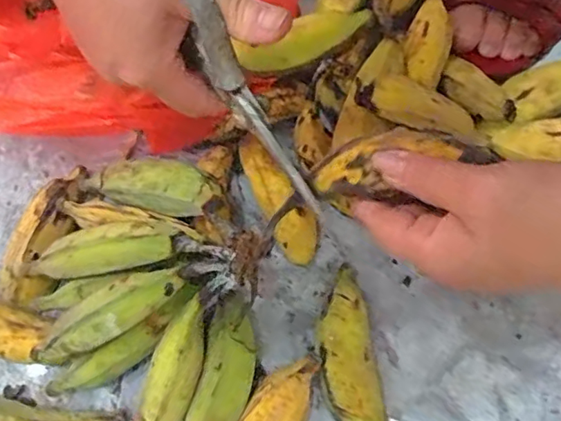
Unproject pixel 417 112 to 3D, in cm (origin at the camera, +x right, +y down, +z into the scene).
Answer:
(8.8, -6.3, 35.3)

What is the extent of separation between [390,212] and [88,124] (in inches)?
7.77

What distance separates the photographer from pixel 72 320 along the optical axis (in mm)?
314

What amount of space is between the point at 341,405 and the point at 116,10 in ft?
0.832

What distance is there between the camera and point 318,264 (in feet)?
1.249

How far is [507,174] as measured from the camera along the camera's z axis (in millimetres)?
230

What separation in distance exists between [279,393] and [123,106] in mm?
206

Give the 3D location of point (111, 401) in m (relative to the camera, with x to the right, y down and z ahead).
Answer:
(-0.112, 0.126, 0.352)

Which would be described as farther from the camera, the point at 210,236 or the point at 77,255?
the point at 210,236

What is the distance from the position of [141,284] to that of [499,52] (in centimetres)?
30.9

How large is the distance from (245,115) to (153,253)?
4.06 inches

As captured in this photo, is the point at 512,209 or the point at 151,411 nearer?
the point at 512,209

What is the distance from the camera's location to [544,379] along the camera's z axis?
0.361 meters

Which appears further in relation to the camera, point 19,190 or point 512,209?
point 19,190

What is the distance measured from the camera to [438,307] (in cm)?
37.5

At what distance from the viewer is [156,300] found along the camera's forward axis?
1.019ft

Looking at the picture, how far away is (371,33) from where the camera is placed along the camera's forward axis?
1.343 ft

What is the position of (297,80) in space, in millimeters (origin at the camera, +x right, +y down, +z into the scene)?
(12, -95, 398)

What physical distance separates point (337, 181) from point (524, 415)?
0.206 metres

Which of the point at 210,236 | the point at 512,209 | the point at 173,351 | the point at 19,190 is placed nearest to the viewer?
the point at 512,209

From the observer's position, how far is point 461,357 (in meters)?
0.365

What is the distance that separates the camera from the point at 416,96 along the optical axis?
0.349 metres

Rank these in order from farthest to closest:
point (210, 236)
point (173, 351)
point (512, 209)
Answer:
point (210, 236)
point (173, 351)
point (512, 209)
